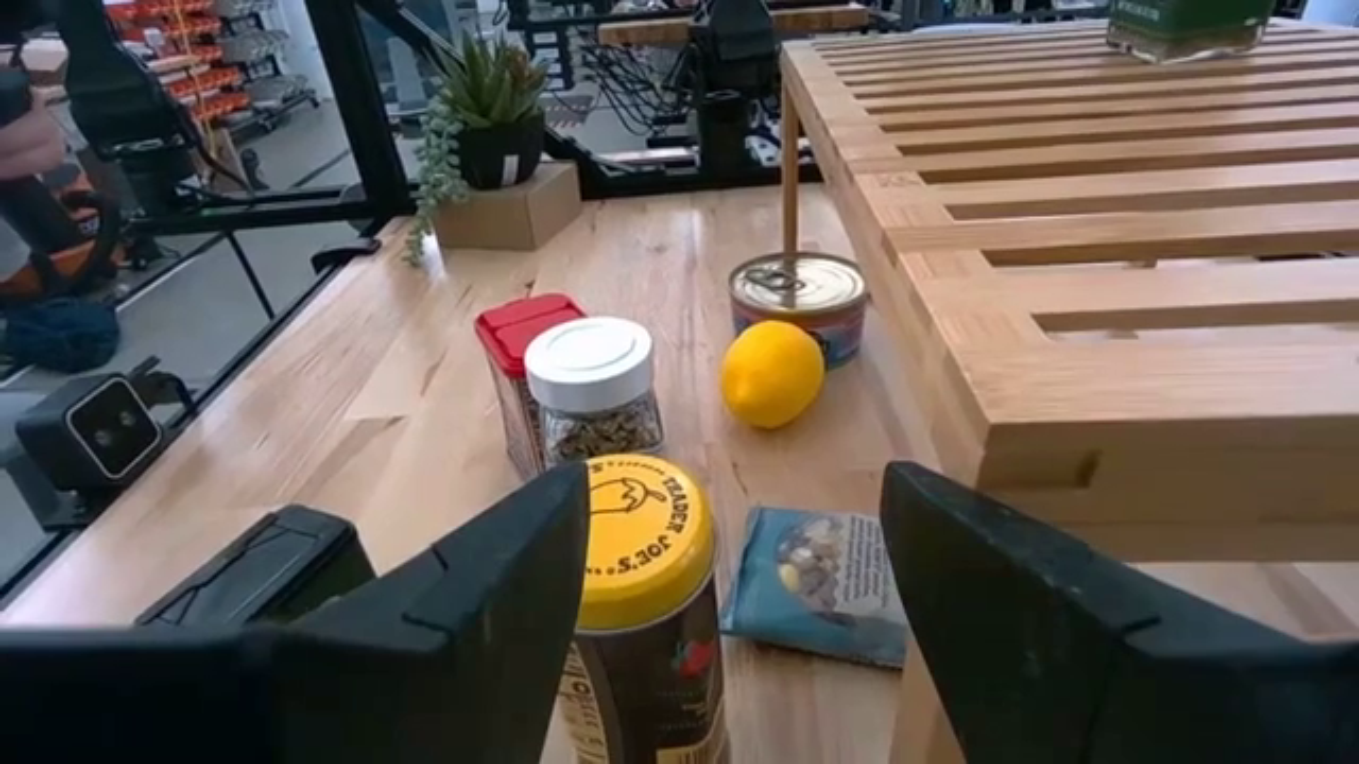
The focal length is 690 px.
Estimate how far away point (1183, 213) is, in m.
0.139
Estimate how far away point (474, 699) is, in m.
0.060
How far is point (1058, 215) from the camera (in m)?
0.148
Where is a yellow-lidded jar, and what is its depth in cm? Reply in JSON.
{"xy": [640, 692], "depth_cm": 16.8}
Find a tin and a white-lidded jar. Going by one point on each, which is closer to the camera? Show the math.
Tin: at (799, 287), depth ~ 41.3 cm
White-lidded jar: at (587, 359), depth ~ 23.4 cm
Compare the depths: 23.4 < 41.3
Answer: white-lidded jar
